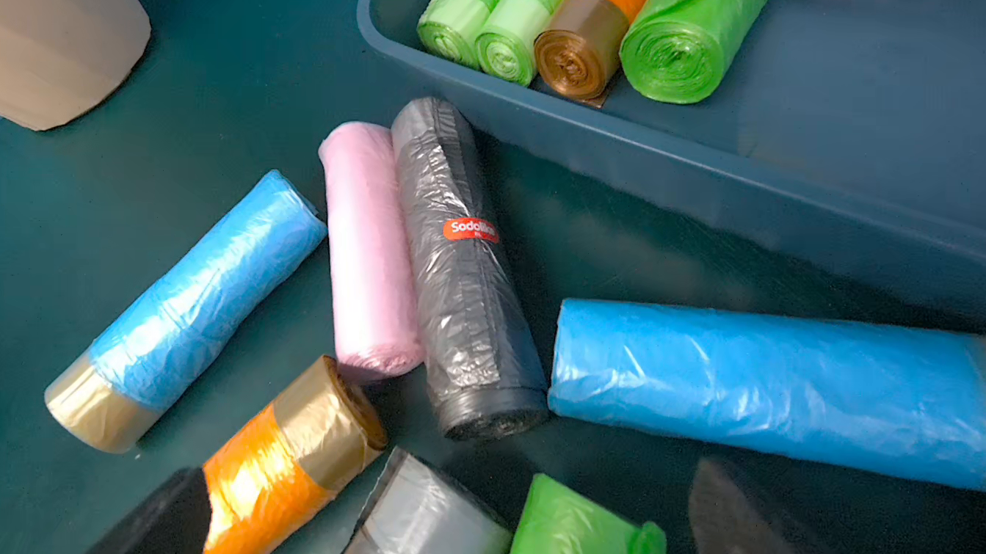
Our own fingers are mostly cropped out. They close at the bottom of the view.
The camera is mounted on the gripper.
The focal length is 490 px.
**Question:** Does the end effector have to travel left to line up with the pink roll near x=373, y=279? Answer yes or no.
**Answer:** yes

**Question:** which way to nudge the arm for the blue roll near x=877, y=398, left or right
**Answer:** Right!

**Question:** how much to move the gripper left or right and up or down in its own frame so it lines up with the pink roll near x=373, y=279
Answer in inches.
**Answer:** Move the gripper 1.2 in left and 1.4 in down.

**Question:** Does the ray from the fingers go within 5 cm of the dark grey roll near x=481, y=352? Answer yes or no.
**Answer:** yes

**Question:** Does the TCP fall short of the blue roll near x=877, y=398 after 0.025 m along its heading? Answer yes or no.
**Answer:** yes

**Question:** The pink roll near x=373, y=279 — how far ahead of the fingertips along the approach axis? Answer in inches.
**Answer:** Around 5.3 in to go.

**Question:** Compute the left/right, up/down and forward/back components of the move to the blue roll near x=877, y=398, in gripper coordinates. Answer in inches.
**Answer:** The fingertips will meet the blue roll near x=877, y=398 after a gripper-frame move of 5.1 in right, 0.8 in down and 1.9 in forward.

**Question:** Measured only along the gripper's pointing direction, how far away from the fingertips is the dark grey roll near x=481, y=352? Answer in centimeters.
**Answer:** Around 8.6 cm to go.

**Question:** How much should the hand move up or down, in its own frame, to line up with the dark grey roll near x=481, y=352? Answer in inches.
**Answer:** The gripper should go 1.4 in down.

